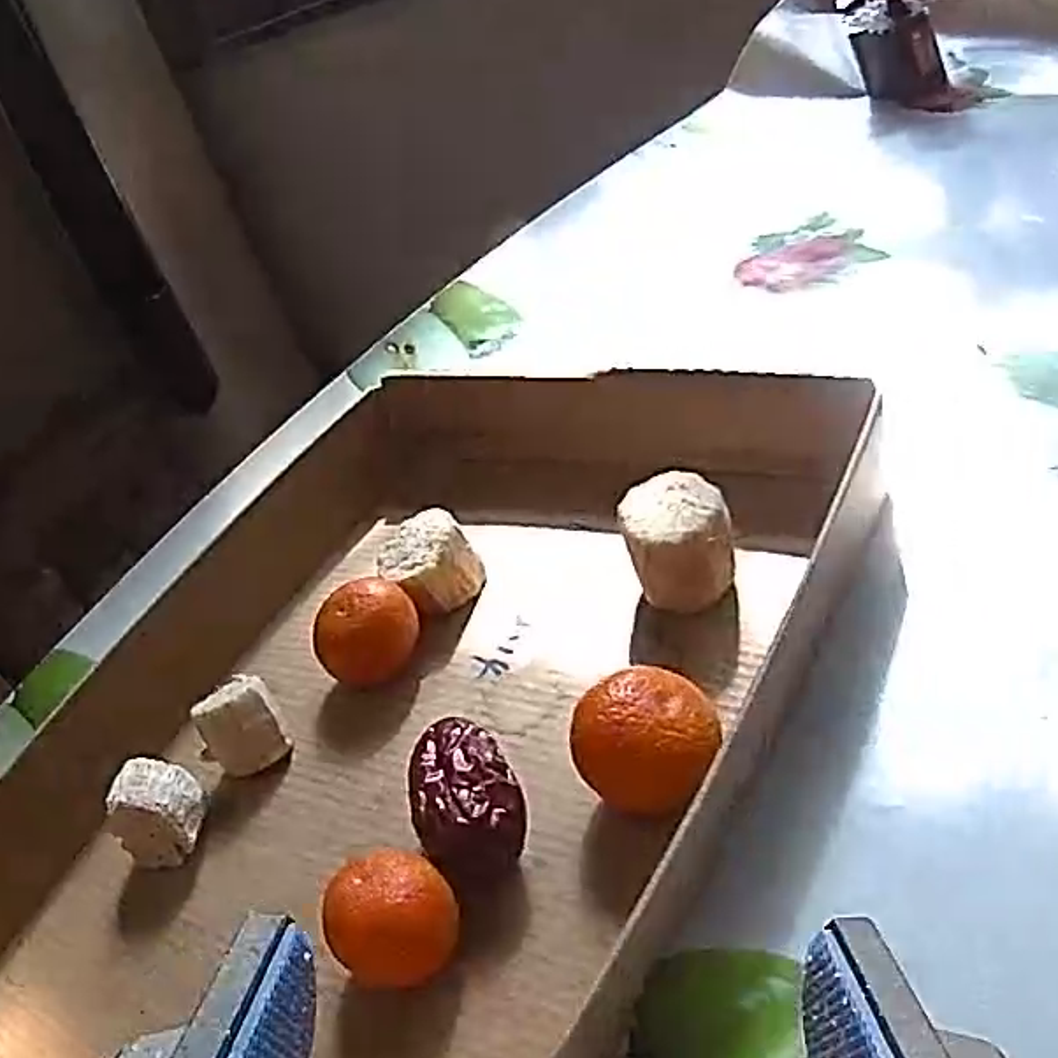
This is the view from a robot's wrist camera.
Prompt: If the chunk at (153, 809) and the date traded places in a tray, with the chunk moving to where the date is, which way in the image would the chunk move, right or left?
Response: right

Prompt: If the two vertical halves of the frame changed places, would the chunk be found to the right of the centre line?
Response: yes

